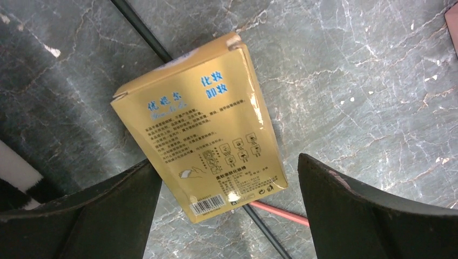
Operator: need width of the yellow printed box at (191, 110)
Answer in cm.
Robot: I'd estimate 6.4 centimetres.
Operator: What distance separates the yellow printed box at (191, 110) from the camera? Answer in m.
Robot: I'd estimate 0.109 metres.
